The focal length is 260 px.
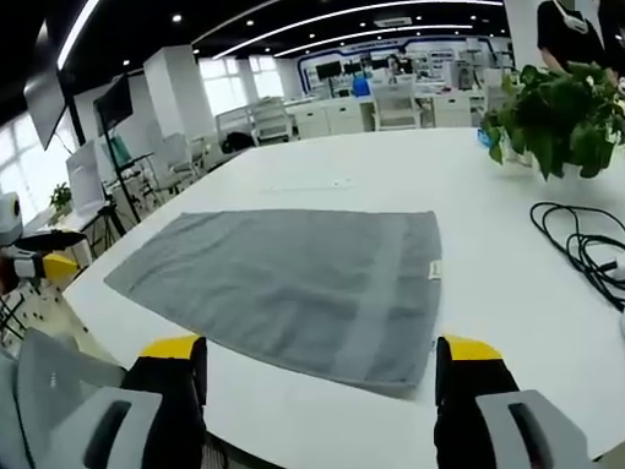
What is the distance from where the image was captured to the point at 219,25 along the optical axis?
3.343 metres

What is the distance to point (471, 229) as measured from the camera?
0.386 metres

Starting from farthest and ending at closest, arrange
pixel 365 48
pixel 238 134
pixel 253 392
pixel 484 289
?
1. pixel 365 48
2. pixel 238 134
3. pixel 484 289
4. pixel 253 392

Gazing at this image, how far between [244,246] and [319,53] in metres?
7.155

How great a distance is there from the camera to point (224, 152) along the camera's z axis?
9.265ft

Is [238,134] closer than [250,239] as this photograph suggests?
No

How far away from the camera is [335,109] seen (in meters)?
2.687

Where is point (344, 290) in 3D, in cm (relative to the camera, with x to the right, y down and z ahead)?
(4.4, 7.6, 34.5)

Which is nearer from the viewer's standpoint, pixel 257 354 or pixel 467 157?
pixel 257 354

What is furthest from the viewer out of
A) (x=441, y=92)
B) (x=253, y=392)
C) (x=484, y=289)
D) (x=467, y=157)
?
(x=441, y=92)

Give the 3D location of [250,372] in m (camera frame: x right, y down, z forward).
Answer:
(-0.072, 0.161, 0.266)

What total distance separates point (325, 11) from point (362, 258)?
5.649 m

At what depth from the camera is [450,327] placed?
0.255 metres

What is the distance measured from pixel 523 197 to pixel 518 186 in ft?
0.190

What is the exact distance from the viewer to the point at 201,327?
1.105 ft

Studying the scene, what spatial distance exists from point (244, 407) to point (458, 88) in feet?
11.830

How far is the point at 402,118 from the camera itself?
8.055 ft

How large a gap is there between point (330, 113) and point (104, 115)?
2.323 metres

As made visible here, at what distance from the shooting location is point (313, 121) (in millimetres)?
2853

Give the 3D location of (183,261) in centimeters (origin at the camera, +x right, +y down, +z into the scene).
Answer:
(-27.4, 5.9, 50.4)

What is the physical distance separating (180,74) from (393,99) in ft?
12.500

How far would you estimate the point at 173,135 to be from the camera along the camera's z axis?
3191 mm

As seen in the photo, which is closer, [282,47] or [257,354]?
[257,354]
